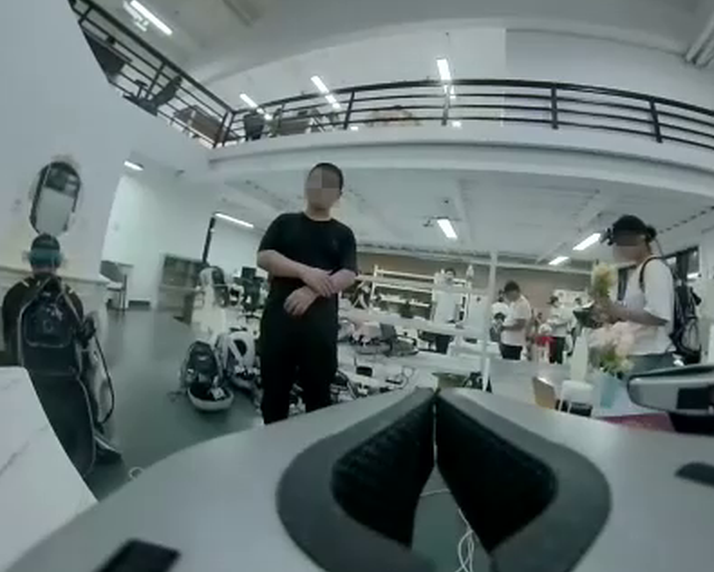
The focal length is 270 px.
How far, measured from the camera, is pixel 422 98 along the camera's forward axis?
114.99 inches

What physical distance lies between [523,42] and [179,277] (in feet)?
23.501

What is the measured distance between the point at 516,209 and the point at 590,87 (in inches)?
82.53

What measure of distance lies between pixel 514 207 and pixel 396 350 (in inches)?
110.96

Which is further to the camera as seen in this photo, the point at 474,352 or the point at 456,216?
the point at 456,216

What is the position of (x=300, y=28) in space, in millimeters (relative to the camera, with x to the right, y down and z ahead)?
(-1315, -4502, 3787)

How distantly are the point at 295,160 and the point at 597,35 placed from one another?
467.5 cm

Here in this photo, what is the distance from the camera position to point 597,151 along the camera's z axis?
5.930ft

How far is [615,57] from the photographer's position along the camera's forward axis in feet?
5.941

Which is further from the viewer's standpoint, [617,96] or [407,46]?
[407,46]

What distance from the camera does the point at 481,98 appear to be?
8.812 ft

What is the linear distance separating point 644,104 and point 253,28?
7.050 meters

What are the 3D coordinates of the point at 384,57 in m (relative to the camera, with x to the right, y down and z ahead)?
(0.289, -4.565, 4.410)

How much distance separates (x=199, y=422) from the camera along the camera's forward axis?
1.754 metres

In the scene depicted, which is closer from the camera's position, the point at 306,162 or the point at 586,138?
the point at 586,138

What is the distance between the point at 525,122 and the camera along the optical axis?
7.770 feet

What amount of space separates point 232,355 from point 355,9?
5.193 m

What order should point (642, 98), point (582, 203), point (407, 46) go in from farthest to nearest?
point (407, 46), point (582, 203), point (642, 98)

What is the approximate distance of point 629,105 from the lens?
1785 mm

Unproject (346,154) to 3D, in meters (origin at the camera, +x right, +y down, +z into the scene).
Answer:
(-0.182, -1.545, 3.074)

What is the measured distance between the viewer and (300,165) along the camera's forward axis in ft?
11.093

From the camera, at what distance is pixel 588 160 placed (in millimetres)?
1909

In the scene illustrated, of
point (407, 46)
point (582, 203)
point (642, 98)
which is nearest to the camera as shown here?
point (642, 98)
